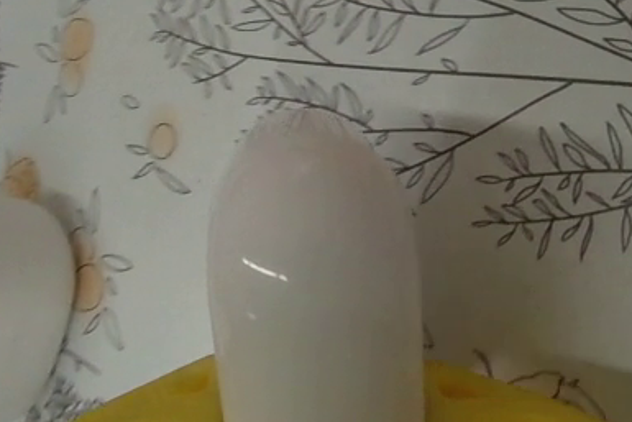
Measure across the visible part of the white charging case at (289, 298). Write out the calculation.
Actual span ≈ 2.1 cm
Opposite edges: (209, 298), (421, 298)
Span in pixels = 421 - 209 = 212 px
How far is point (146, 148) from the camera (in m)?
0.142
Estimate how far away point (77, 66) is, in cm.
16.0
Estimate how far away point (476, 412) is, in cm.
7.3
